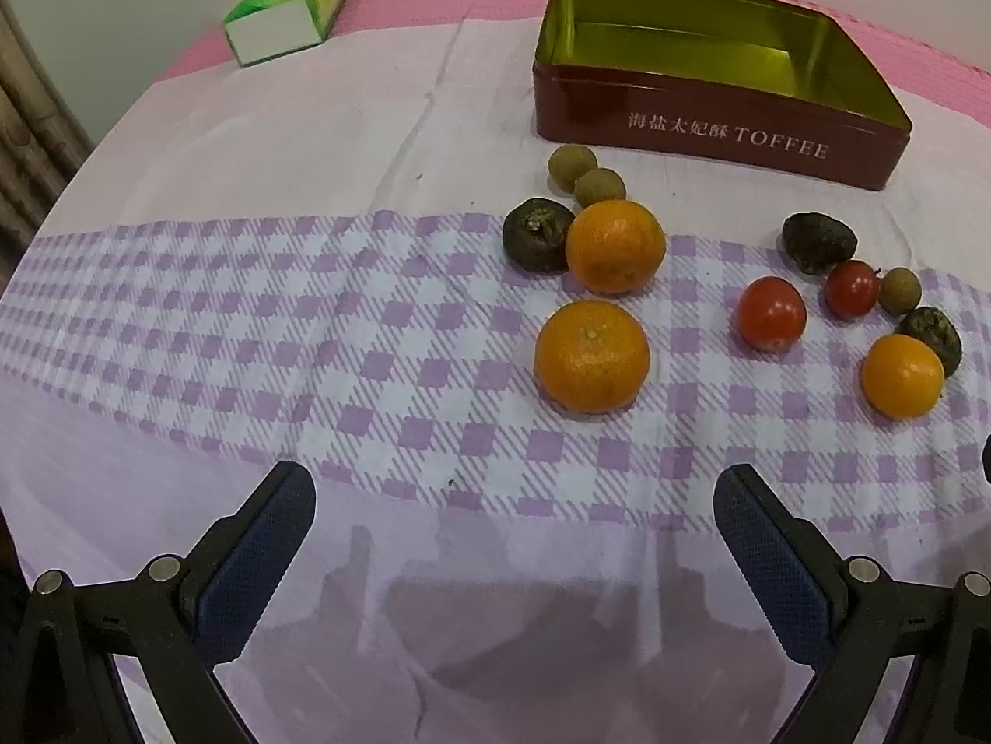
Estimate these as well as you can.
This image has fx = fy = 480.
Which is horizontally closer to the image's right edge, the dark wrinkled fruit at (815, 240) or the orange at (590, 363)?
=> the dark wrinkled fruit
Approaching the orange at (590, 363) to sweep it over to the dark wrinkled fruit at (815, 240): come at it from the right or left, in camera terms?
=> left
If you slide a sheet of paper down over the printed photo from its top edge, which of the dark wrinkled fruit at (815, 240) or the orange at (590, 363) gets hidden first?
=> the dark wrinkled fruit
If the image is revealed gradually from the bottom up, which of the orange at (590, 363) or the dark wrinkled fruit at (815, 240) appears last?
=> the dark wrinkled fruit
